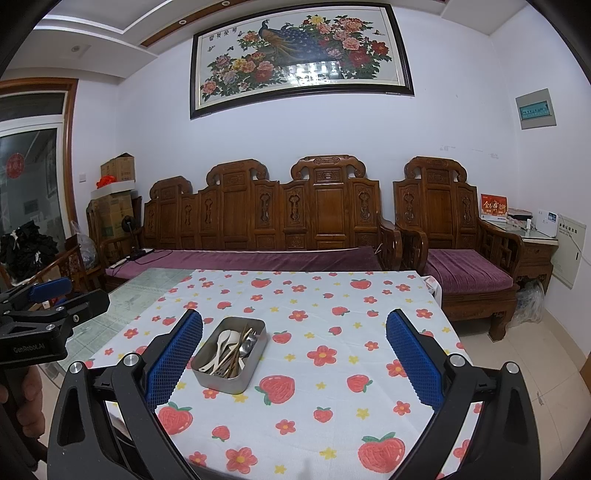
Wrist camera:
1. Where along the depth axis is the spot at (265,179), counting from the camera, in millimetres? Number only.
1619
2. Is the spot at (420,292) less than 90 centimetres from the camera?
Yes
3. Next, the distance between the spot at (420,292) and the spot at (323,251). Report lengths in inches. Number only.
33
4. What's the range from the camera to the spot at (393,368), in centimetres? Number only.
42
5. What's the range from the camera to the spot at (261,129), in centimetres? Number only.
154
